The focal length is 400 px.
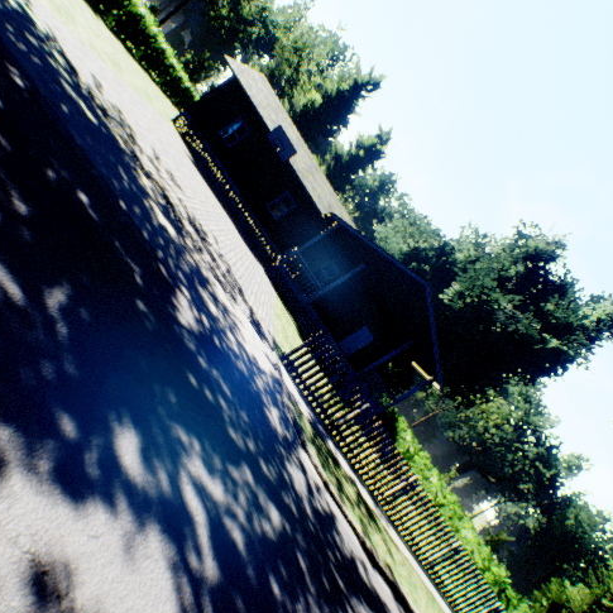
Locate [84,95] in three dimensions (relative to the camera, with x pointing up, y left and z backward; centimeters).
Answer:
(416, 439, -786)

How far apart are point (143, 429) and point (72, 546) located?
3.90 ft

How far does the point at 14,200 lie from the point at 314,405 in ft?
29.3

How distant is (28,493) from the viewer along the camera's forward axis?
199cm

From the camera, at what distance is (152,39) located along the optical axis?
2811cm

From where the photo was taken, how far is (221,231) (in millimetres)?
14932

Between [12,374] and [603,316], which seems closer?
[12,374]

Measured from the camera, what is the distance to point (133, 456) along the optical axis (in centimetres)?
288

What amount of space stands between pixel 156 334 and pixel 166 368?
48cm

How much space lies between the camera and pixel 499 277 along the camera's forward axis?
130ft

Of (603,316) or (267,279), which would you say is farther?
(603,316)

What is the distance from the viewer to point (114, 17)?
2354 cm

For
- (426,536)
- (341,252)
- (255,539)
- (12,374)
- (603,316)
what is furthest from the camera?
(603,316)

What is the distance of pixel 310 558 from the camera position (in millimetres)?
4709

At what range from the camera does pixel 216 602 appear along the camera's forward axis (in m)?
2.79

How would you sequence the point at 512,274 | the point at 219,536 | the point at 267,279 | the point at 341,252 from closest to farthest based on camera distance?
the point at 219,536 < the point at 267,279 < the point at 341,252 < the point at 512,274

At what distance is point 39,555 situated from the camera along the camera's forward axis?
6.09 ft

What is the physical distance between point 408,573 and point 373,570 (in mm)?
2574

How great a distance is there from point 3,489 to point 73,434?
0.62 meters

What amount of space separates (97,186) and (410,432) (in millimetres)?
25619

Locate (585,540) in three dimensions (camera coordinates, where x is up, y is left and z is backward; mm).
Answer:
(-39486, -46977, -69520)

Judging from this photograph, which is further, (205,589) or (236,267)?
(236,267)

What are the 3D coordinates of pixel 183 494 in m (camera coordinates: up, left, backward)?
(-1.50, 0.98, -3.17)
